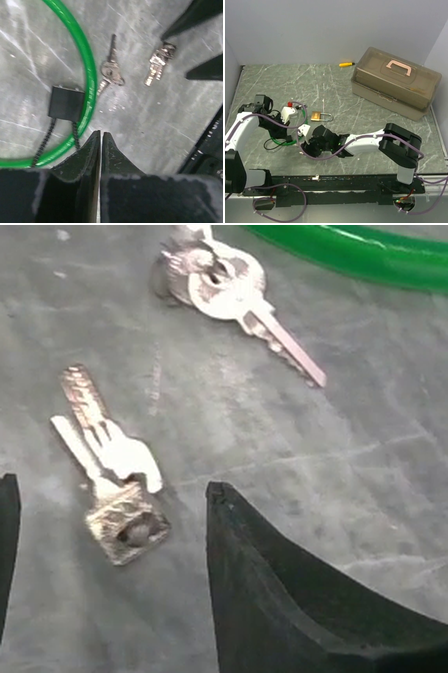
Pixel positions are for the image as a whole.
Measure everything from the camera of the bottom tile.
Q1. the depth at the spot at (425, 506)?
A1. About 181 millimetres from the camera.

Q2. the depth at the key seen at (105, 452)?
A2. About 177 millimetres from the camera.

Q3. the depth at the spot at (215, 545)?
A3. About 128 millimetres from the camera.

Q4. the depth at the spot at (74, 590)?
A4. About 178 millimetres from the camera.

Q5. the depth at the spot at (192, 350)?
A5. About 180 millimetres from the camera.

Q6. the depth at the spot at (149, 551)?
A6. About 179 millimetres from the camera.

